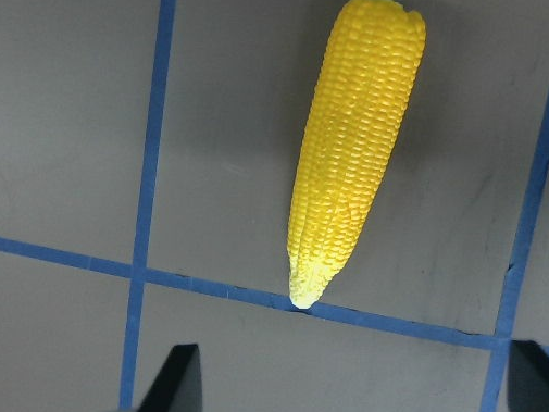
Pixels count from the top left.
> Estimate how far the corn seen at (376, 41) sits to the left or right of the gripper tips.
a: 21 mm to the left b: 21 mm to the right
b
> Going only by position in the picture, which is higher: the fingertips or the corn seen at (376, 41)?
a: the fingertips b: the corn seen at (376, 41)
b
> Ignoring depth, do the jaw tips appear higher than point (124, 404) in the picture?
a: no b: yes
b
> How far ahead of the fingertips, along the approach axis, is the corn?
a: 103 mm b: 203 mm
a
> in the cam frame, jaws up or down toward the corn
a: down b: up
b
